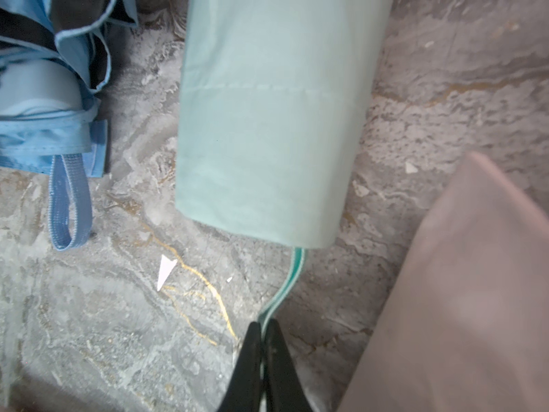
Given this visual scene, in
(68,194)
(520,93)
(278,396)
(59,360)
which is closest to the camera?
(278,396)

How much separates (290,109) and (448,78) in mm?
69

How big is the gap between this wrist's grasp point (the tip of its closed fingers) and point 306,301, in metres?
0.021

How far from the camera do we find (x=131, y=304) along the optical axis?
0.428ft

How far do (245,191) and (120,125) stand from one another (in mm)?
111

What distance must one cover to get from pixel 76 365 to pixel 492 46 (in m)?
0.259

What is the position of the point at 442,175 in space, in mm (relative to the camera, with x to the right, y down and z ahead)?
(64, -11, 90)

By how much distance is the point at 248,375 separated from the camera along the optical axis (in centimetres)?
7.0

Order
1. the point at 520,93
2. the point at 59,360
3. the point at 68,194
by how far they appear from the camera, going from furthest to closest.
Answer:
1. the point at 59,360
2. the point at 68,194
3. the point at 520,93

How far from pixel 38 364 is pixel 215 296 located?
5.82 inches

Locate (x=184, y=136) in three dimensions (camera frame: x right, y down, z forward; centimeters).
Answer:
(-3.0, -2.2, 7.5)

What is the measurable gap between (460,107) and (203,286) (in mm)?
132

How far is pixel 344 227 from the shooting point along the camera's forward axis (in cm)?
9.9

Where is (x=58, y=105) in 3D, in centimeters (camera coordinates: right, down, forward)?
(-10.5, -4.5, 10.8)

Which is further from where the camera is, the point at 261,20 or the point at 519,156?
the point at 519,156

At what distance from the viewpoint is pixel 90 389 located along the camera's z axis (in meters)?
0.140

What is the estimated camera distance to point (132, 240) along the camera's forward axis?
0.129 meters

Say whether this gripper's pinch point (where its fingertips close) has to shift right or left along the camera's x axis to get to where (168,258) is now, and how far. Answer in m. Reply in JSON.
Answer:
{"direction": "left", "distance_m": 0.055}

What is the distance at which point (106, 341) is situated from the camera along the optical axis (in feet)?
0.446

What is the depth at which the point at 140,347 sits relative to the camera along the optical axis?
0.129 meters

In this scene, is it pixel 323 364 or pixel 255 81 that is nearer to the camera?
pixel 255 81

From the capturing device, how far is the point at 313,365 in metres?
0.103

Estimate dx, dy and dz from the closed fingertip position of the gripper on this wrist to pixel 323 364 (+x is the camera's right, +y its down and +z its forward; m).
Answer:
(0.024, 0.015, 0.006)

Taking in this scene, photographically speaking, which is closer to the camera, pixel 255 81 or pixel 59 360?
pixel 255 81

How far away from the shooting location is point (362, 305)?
0.098 m

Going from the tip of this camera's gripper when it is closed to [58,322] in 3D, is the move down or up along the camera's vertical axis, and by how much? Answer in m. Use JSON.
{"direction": "down", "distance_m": 0.021}

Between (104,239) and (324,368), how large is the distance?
0.446 ft
